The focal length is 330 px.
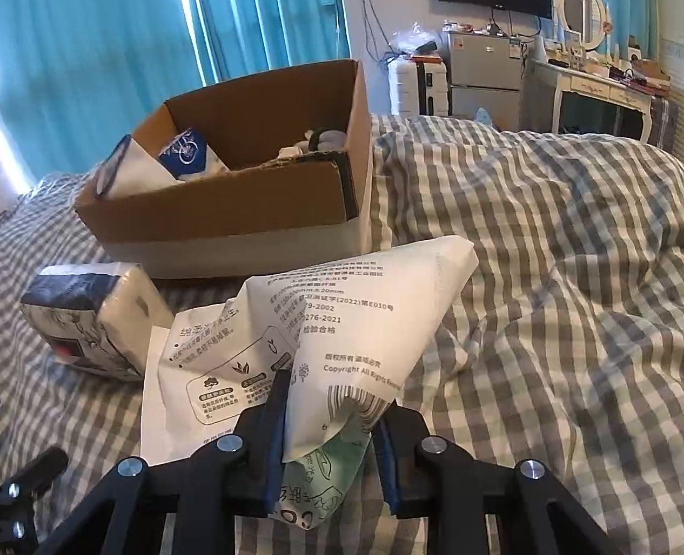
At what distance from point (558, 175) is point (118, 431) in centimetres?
40.7

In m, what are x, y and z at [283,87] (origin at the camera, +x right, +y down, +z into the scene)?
(-0.057, -0.194, 0.295)

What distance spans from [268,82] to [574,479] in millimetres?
393

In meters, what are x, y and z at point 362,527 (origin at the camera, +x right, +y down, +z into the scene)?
(0.011, 0.118, 0.125)

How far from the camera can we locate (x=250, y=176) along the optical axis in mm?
174

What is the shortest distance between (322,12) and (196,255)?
214.6 cm

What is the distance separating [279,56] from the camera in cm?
178.8

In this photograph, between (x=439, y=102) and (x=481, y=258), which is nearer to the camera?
(x=481, y=258)

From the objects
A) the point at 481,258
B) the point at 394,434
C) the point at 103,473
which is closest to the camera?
the point at 394,434

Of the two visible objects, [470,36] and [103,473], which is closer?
[103,473]

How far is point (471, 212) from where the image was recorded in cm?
25.3

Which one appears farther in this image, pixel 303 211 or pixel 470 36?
pixel 470 36

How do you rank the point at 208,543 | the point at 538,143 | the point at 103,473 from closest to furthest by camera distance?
the point at 208,543 → the point at 103,473 → the point at 538,143

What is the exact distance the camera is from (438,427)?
0.16 meters

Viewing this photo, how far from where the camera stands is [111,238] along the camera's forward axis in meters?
0.21

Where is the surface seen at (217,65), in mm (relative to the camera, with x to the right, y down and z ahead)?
(-808, -1428, 1775)

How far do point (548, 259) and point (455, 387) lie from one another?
0.14 m

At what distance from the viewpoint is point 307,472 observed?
93 millimetres

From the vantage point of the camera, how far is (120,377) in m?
0.18

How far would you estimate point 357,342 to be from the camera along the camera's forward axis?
0.299 feet

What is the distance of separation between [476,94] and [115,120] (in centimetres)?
175.2

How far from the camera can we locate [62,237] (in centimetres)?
34.6

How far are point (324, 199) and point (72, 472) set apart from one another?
0.25 meters
